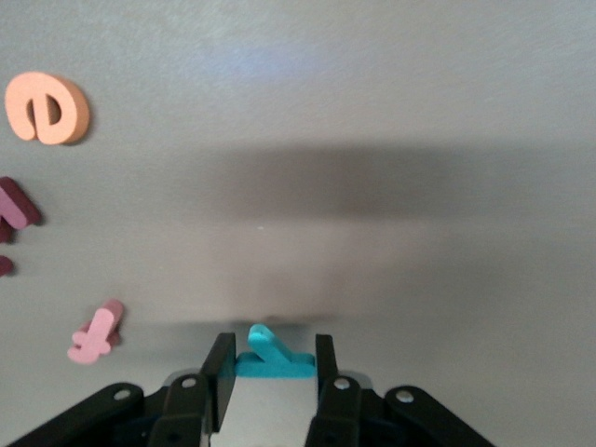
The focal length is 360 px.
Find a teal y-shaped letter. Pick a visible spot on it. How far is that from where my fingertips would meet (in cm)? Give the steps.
Where the fingertips would meet: pixel (276, 356), depth ≈ 16.4 cm
Teal y-shaped letter: pixel (279, 360), depth ≈ 15.0 cm
Ahead = object depth - fingertip depth = 15.0 - 16.4 = -1.4 cm
Right of the fingertips ≈ 0.2 cm
Down from the fingertips ≈ -0.3 cm
Straight-line distance = √(ahead² + right² + down²) = √((-1.4)² + 0.2² + (-0.3)²) = 1.4 cm
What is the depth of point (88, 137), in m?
0.143
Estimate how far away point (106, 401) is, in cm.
10.5
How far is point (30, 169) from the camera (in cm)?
14.7
